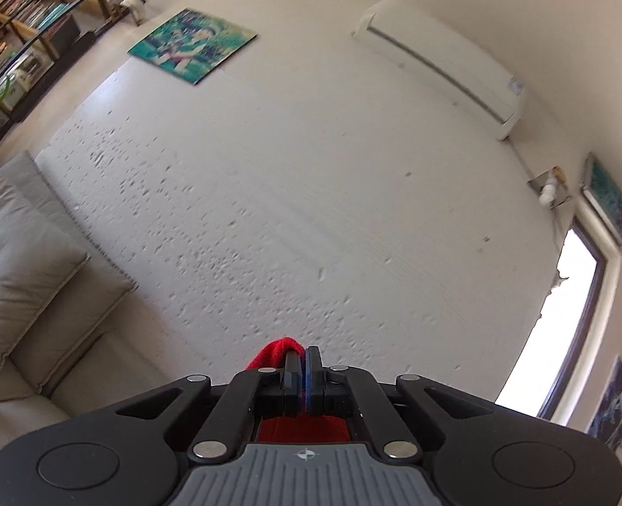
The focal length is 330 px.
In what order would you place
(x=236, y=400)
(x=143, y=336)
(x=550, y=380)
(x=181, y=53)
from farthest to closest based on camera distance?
(x=181, y=53)
(x=550, y=380)
(x=143, y=336)
(x=236, y=400)

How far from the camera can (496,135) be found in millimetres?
1243

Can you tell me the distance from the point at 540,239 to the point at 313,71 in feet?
4.029

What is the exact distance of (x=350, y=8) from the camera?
143.2cm

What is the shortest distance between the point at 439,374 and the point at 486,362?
0.671 ft

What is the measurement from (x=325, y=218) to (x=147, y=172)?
0.674 m

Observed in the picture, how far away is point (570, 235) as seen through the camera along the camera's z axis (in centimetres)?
125.6

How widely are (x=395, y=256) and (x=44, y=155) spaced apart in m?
1.557

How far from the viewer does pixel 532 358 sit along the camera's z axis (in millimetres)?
1083

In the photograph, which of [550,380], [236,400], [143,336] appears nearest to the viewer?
[236,400]

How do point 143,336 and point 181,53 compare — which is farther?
point 181,53

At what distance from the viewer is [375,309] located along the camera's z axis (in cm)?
102.3

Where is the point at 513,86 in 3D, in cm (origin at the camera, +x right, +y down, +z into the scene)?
(91.5, -77.1, 112.0)

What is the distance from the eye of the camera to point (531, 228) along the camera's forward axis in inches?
46.23

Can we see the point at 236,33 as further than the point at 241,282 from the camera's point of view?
Yes

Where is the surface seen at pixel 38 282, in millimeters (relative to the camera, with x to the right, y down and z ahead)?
(-723, 65, 635)

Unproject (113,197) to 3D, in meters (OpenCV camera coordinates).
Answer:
(-0.725, -0.215, 1.031)

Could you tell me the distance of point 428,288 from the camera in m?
1.059

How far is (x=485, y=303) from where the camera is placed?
106.8 cm

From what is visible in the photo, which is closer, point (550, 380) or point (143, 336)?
point (143, 336)

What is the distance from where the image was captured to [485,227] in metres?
1.145

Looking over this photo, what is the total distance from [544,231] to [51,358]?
1874mm

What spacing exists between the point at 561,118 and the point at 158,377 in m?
2.264
